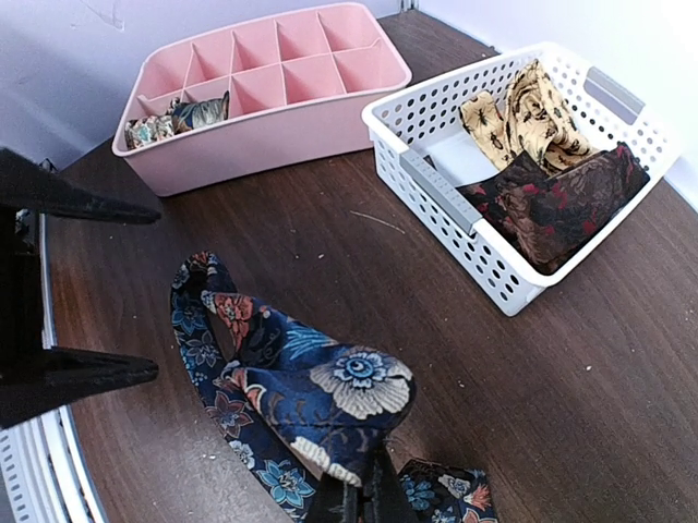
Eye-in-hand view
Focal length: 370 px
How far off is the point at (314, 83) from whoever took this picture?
403 mm
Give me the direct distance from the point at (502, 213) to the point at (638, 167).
147 mm
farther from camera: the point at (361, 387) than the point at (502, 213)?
no
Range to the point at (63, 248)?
357 mm
